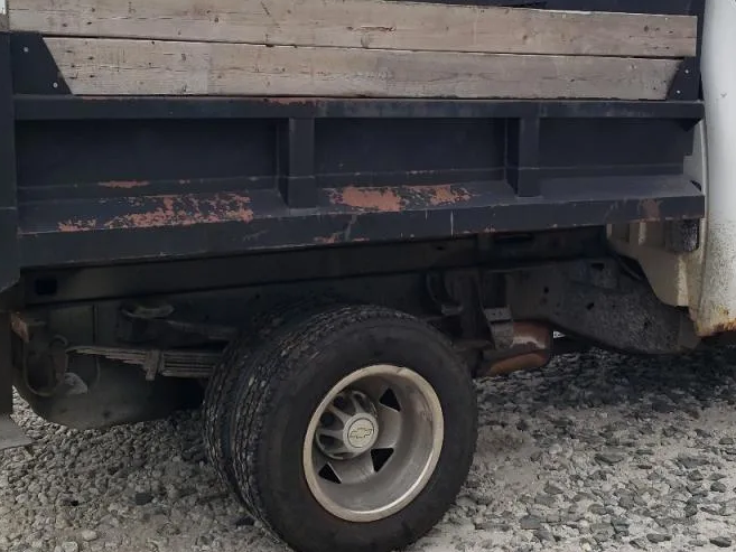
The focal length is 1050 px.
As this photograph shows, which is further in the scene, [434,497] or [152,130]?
[434,497]

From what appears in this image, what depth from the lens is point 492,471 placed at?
439 cm

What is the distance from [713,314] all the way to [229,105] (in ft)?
7.49

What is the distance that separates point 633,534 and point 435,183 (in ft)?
4.85

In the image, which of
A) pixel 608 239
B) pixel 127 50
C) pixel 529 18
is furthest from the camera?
pixel 608 239

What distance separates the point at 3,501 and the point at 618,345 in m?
2.66

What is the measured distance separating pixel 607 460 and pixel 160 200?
2350mm

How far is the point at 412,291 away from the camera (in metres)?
4.22

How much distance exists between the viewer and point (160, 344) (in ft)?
12.3

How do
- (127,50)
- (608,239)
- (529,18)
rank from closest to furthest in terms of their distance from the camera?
(127,50) < (529,18) < (608,239)

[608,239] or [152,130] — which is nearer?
[152,130]

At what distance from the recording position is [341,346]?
3.42 m

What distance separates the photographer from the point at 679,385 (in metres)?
5.45

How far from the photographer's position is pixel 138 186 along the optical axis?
313 centimetres

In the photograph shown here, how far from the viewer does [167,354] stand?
12.0ft

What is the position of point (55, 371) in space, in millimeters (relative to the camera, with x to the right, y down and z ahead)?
(-1029, 312, 3598)

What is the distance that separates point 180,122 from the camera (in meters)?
3.14

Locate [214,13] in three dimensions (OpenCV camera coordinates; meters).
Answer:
(-0.45, -0.77, 3.10)

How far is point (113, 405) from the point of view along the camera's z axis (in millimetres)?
3756

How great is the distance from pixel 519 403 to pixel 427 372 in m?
1.75

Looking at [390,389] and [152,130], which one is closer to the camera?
[152,130]

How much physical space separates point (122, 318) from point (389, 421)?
978 mm

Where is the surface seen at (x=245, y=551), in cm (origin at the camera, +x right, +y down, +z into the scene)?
(-42, 96, 377)
